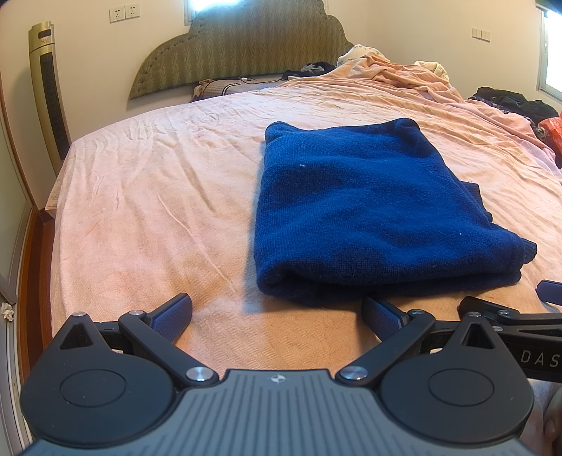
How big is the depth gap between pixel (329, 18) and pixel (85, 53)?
Approx. 0.763 m

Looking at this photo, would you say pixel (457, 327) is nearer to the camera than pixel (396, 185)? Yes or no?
Yes

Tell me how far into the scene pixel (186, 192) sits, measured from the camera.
Approx. 0.234 m

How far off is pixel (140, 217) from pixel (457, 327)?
Approx. 0.224 m

